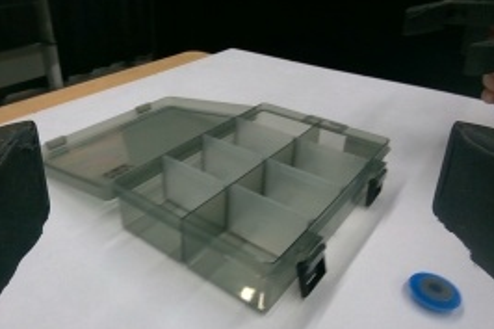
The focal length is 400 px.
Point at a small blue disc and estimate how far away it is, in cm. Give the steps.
Location: (433, 292)
Edges: (411, 292), (457, 292)
Size in pixels = 457 - 411 = 46 px
Actual size: about 2.8 cm
Depth = focal length * actual size / size in pixels = 400 * 2.8 / 46 = 24.3 cm
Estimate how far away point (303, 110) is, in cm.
51.5
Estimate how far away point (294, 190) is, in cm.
30.7
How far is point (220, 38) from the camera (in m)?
1.284
